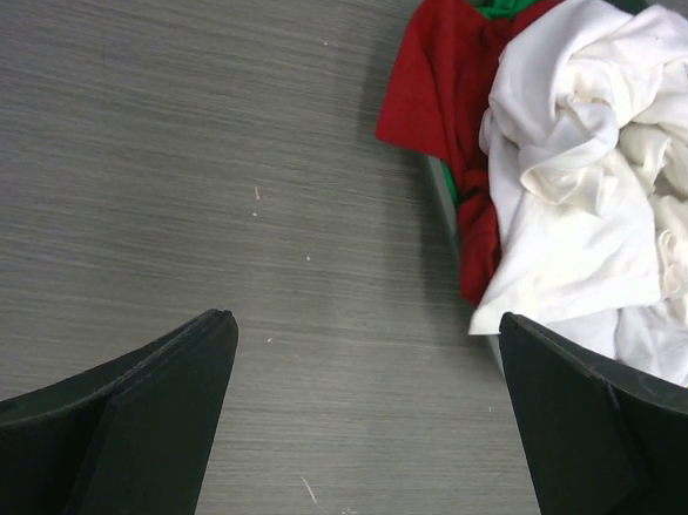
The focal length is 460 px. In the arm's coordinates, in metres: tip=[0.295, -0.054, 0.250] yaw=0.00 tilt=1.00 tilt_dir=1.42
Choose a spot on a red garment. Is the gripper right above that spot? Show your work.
Red garment: at (447, 59)
Going straight down, the gripper lands at: (300, 315)
Error right in the image ≈ 0.095 m
Error up in the image ≈ 0.188 m
Image right, in the arm's axes = (cos(yaw), sin(yaw)) = (cos(0.00), sin(0.00)) = (1.000, 0.000)
Image up, in the arm's axes = (-sin(yaw), cos(yaw)) = (0.000, 1.000)
Move = error right × image right + error up × image up = 0.095 × (1.000, 0.000) + 0.188 × (0.000, 1.000) = (0.095, 0.188) m
New position = tip + move = (0.295, -0.054) + (0.095, 0.188) = (0.390, 0.134) m
Length of the move = √(0.095² + 0.188²) = 0.211 m
Lined up (within 0.02 m)? 0.211 ≥ 0.02, so no
